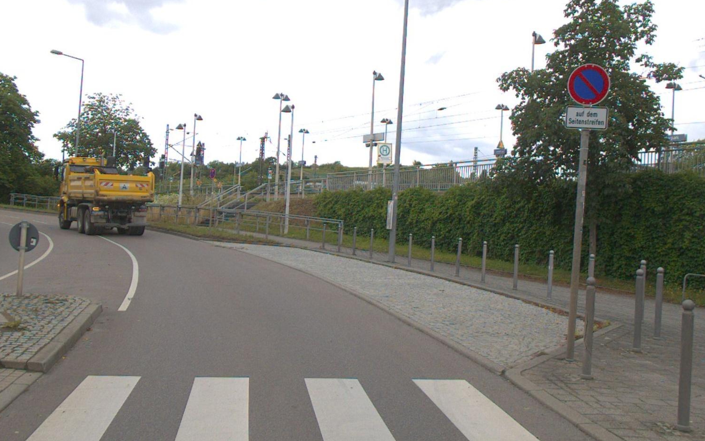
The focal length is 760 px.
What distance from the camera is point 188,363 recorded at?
758 centimetres

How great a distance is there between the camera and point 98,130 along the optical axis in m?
59.7

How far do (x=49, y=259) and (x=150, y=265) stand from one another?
3.14 m

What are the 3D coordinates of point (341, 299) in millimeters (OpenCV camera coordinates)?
(-189, 1304, 13201)

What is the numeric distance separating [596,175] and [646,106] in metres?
2.53

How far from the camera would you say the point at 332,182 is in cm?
3992

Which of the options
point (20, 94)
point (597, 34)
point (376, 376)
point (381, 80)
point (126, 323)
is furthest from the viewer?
point (20, 94)

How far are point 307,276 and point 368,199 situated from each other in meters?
19.3

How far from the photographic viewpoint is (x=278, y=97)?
1776 inches

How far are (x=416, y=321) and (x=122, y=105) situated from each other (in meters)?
53.9

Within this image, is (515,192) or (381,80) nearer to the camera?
(515,192)

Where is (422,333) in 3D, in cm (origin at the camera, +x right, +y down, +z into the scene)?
(90, 138, 991)

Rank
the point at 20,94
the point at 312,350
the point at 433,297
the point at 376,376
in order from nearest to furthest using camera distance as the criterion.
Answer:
the point at 376,376 → the point at 312,350 → the point at 433,297 → the point at 20,94

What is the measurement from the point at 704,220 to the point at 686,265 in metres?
1.44

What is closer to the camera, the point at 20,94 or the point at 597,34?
the point at 597,34

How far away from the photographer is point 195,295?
13.3m

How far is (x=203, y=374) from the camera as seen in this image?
280 inches

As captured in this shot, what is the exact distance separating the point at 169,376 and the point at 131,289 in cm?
708

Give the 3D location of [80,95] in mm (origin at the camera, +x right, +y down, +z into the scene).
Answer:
(-18612, -8162, 51528)

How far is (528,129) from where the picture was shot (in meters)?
26.3

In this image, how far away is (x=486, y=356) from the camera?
8.06 m

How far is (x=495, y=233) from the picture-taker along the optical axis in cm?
3013

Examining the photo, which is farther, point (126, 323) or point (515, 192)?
point (515, 192)
